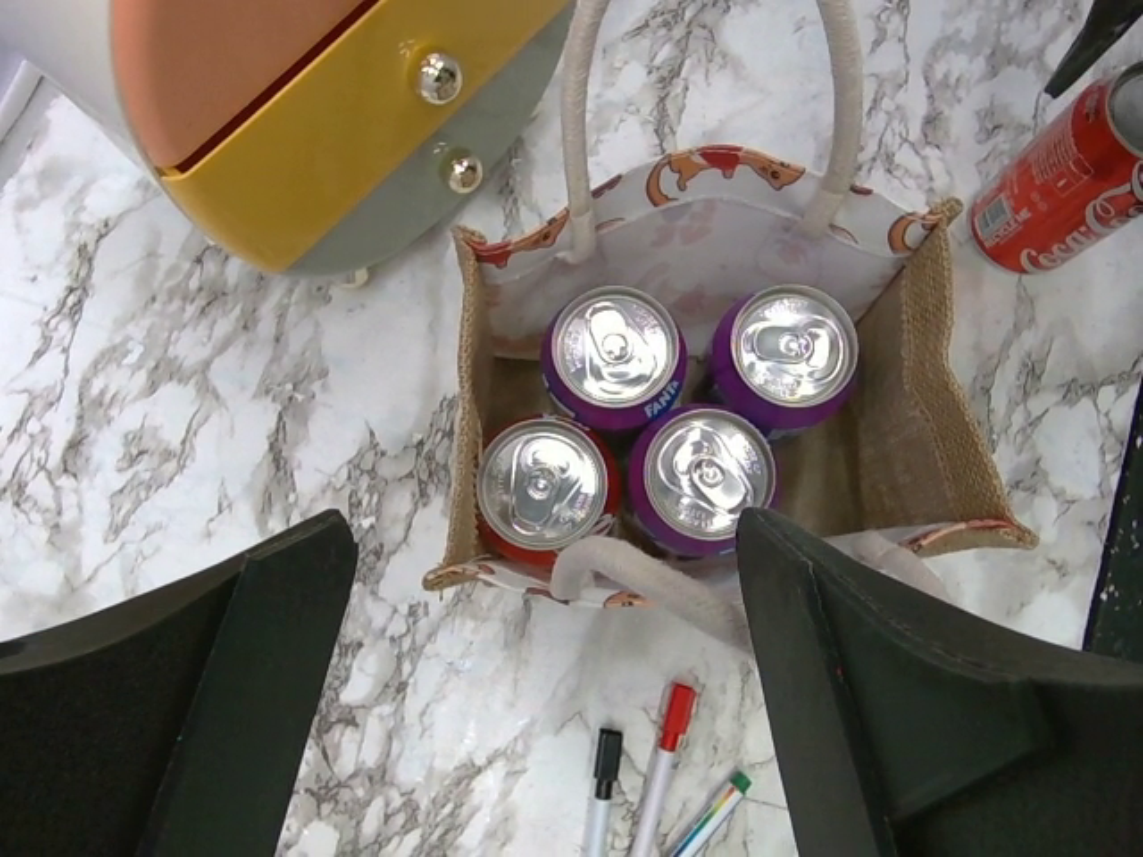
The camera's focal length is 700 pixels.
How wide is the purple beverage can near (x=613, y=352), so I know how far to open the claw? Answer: Best guess: 6.0 centimeters.
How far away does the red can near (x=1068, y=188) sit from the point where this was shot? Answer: The camera is 33.9 centimeters from the red can near (x=1068, y=188).
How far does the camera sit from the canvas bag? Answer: The canvas bag sits about 32.4 centimeters away.
